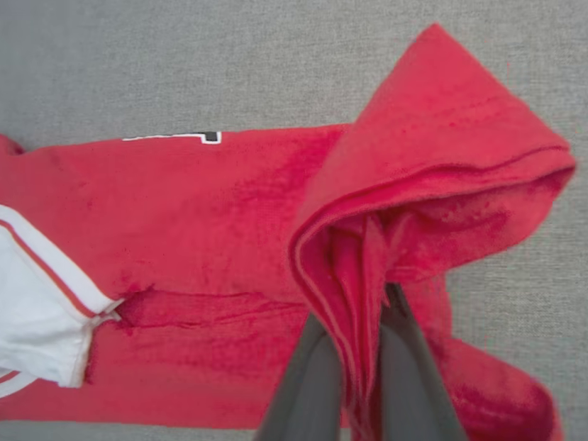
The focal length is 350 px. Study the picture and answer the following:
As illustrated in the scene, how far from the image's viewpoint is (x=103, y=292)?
0.192 m

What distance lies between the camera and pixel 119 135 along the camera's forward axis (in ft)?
0.730

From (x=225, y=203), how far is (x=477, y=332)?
13.1 cm

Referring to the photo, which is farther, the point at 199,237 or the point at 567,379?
the point at 199,237

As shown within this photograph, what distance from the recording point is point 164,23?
0.229 metres

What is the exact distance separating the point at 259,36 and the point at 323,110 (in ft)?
0.203

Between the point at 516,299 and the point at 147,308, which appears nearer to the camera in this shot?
the point at 516,299

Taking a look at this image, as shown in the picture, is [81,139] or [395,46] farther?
[81,139]

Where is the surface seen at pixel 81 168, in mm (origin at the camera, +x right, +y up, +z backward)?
(-118, 29, -214)

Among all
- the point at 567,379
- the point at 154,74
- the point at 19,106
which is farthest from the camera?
the point at 19,106

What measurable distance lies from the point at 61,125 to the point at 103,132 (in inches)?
1.48

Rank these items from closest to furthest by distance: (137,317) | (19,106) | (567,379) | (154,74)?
(567,379) → (137,317) → (154,74) → (19,106)

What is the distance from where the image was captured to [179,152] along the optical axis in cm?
19.6

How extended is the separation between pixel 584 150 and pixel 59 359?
10.81 inches

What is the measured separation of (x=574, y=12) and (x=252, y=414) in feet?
0.802

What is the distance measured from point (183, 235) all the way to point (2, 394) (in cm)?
15.5

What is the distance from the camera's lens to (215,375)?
0.562ft

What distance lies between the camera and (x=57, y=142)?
0.796 feet

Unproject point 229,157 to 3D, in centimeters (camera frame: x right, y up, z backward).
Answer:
(-3.2, 3.2, -18.4)

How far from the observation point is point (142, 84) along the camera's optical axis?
0.735ft

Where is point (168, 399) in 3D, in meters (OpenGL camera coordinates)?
(-0.063, -0.091, -0.183)

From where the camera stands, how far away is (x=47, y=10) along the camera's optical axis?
0.280 metres

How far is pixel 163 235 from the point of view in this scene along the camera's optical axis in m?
0.187
